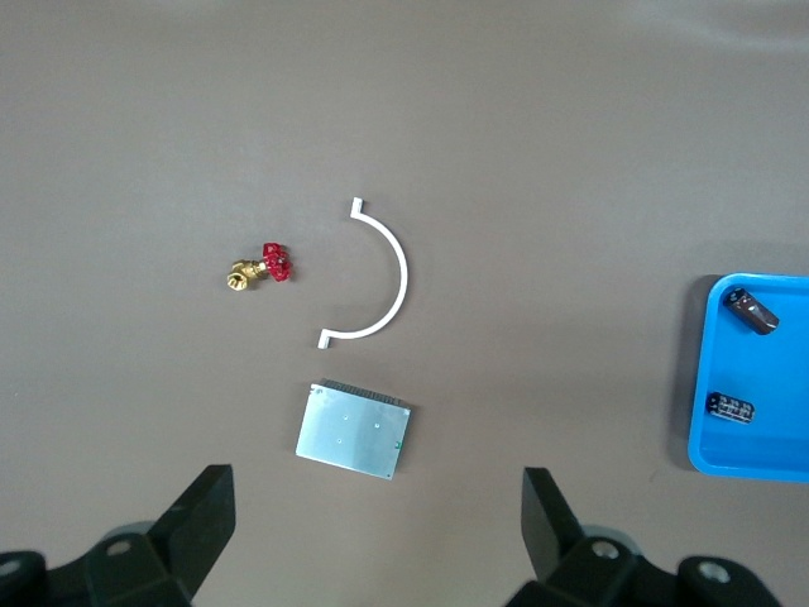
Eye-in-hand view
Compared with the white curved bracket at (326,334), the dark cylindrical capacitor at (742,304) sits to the right in the photo.
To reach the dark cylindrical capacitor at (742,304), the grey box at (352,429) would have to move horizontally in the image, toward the right.
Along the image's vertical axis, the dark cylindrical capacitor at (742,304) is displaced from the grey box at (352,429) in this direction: up.
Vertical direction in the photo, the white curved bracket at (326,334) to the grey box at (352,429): down.
